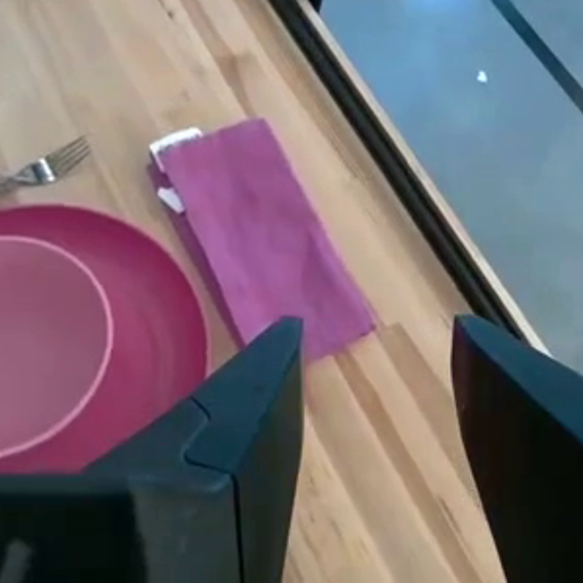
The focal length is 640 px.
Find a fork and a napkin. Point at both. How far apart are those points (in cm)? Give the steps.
Fork: pixel (51, 166), depth: about 56.6 cm
Napkin: pixel (277, 273), depth: about 55.6 cm
Gap in the image plane: about 22.5 cm
Depth gap = 56.6 - 55.6 = 1.0 cm
Distance = sqrt(gap in the image plane^2 + depth gap^2) = sqrt(22.5^2 + 1.0^2) = 22.5 cm
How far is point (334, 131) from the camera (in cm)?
65.7
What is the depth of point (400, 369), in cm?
54.8
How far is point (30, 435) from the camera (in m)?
0.425
